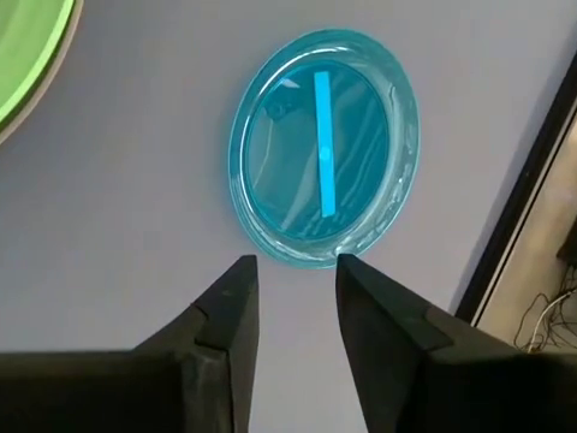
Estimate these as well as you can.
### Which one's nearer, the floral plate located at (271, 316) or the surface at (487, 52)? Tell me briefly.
I can't find the floral plate in this picture.

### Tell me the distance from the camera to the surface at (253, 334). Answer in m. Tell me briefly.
0.089 m from the camera.

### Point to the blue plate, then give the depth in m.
(361, 144), 0.288 m

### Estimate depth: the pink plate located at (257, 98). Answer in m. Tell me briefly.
I can't find the pink plate in this picture.

